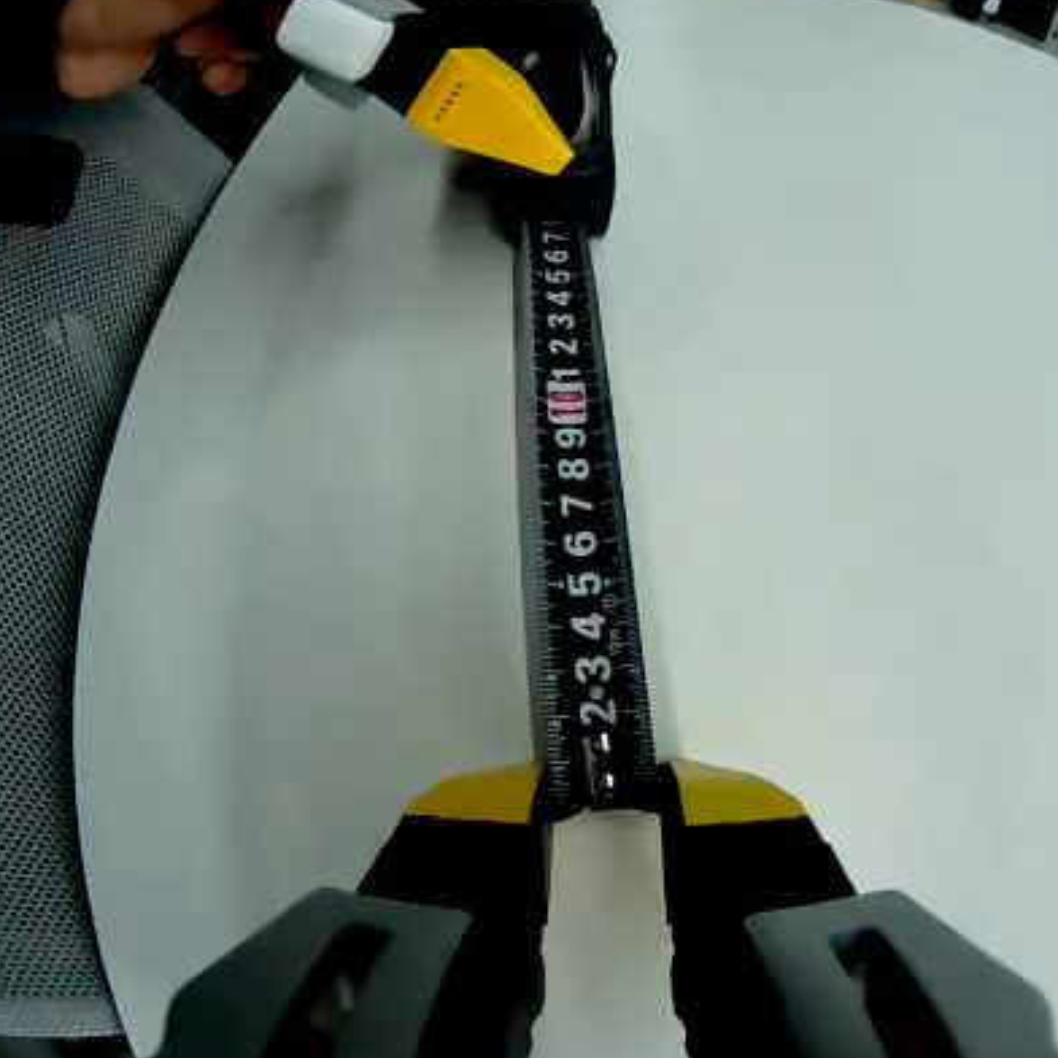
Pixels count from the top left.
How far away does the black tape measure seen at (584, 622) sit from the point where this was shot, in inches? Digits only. 5.0
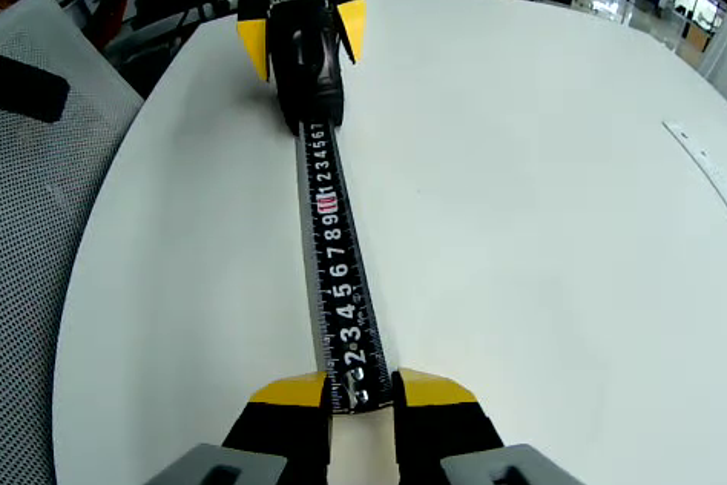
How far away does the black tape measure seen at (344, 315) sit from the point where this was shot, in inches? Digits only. 5.2
